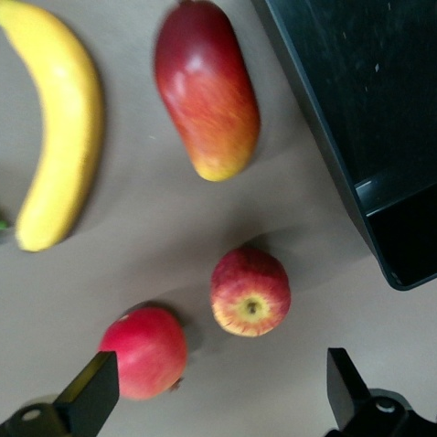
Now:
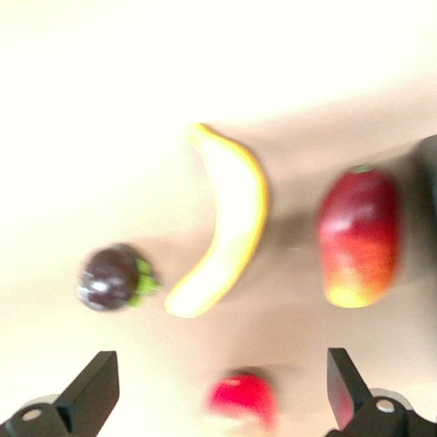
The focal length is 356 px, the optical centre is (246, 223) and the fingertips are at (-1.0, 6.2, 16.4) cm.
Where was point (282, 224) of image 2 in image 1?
[127, 109]
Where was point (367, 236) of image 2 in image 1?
[214, 77]
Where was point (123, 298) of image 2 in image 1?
out of view
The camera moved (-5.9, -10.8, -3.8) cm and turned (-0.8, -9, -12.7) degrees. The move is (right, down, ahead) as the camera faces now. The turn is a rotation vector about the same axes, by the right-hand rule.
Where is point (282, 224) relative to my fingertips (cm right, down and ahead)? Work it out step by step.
Match in image 1: (127, 109)
Lens distortion: small
With the camera's turn undone = (127, 109) rotated by (0.8, 9, 12.7) degrees = (213, 91)
Disparity in y = 91 - 224 = -133 px
Pixels from centre = 91 - 223 = -132 px
Depth = (focal length * move down - pixels from centre * move ahead) / disparity = (356 * (-10.8) - (-132) * (-3.8)) / (-133) = (-3844.8 - 501.6) / (-133) = -4346.4 / (-133) = 32.7 cm
Right of the camera = (x - centre x) * depth / focal length = (282 - 246) * 32.7 / 356 = 3.3 cm
Down from the camera = (y - centre y) * depth / focal length = (224 - 223) * 32.7 / 356 = 0.1 cm
Offset = (right, down, depth) - fingertips = (3.3, 0.1, 32.7) - (-1.0, 6.2, 16.4) = (4.3, -6.1, 16.3) cm
Between the fingers? no
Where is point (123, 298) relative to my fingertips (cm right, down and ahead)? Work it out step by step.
Match in image 1: out of view, so can't triangulate
Depth by eye: about 33.1 cm
Right of the camera = (x - centre x) * depth / focal length = (123 - 246) * 33.1 / 356 = -11.4 cm
Down from the camera = (y - centre y) * depth / focal length = (298 - 223) * 33.1 / 356 = 7.0 cm
Offset = (right, down, depth) - fingertips = (-11.4, 7.0, 33.1) - (-1.0, 6.2, 16.4) = (-10.4, 0.8, 16.7) cm
Between the fingers? no
